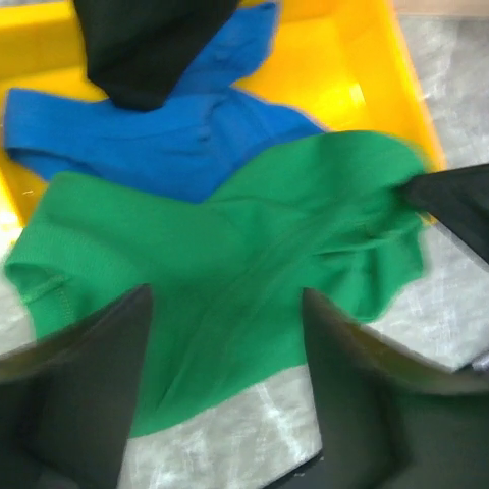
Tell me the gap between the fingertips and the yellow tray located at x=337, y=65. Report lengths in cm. My estimate: 35.5 cm.
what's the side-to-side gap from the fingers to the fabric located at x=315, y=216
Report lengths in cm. 5.4 cm to the right or so.
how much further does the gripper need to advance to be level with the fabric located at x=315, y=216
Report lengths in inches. 4.2 in or so.
